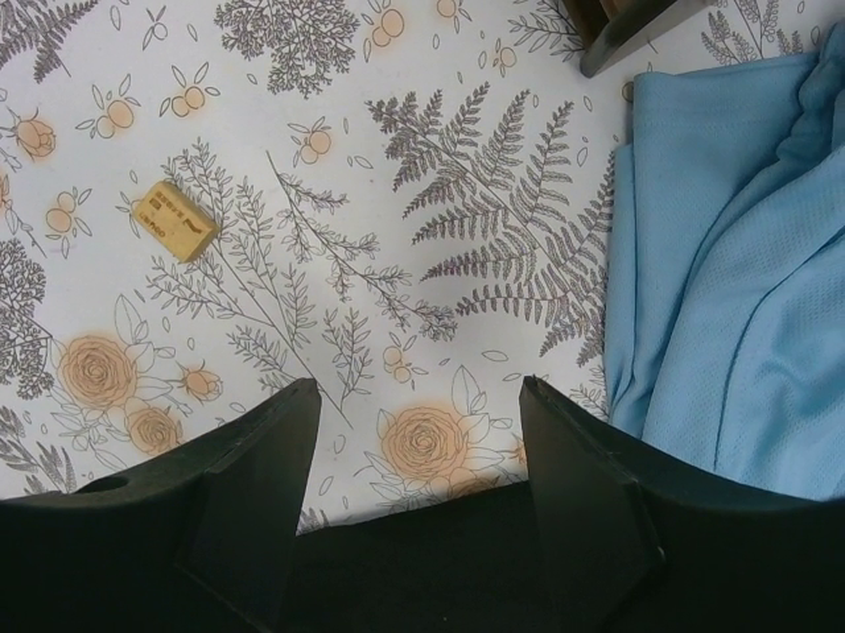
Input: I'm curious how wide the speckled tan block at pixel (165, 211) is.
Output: 0.023 meters
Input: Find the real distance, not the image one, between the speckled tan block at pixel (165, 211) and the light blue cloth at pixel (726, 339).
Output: 0.251 meters
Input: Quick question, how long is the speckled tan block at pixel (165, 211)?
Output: 0.034 meters
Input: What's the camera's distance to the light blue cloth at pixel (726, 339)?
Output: 0.216 meters
